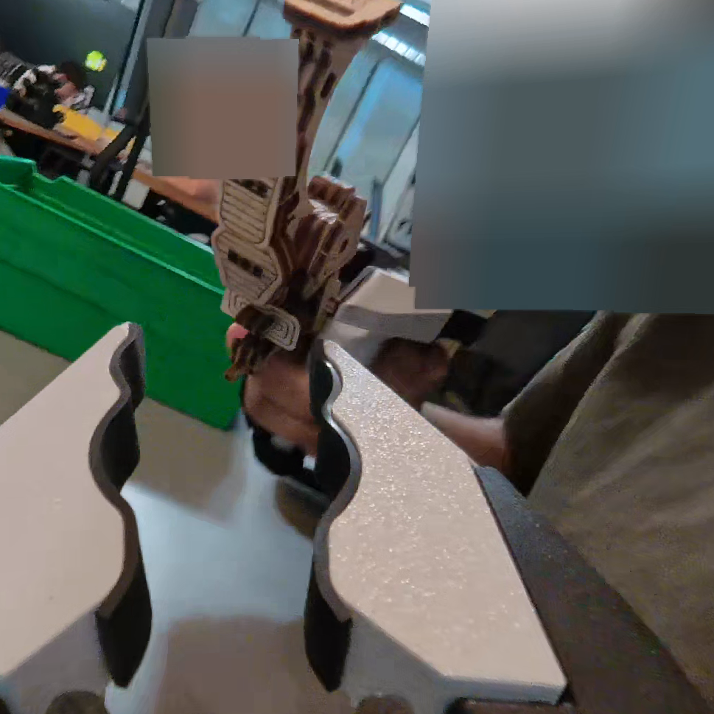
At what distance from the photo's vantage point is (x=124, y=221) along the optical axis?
576 millimetres

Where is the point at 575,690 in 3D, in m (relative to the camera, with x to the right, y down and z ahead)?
(0.022, 0.035, 0.066)

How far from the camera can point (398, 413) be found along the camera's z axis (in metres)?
0.107

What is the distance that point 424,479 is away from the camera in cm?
9.3

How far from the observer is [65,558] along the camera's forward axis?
0.069 metres

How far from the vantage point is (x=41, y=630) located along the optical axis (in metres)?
0.060

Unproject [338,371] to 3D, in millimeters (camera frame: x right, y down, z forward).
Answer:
(-5, 3, 119)

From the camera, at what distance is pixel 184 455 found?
386 mm

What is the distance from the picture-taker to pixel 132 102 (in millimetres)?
1186

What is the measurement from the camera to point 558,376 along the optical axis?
0.403 metres

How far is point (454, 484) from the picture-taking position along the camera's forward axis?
9.2 cm

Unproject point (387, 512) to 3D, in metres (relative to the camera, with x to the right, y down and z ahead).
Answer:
(0.003, 0.022, 0.085)
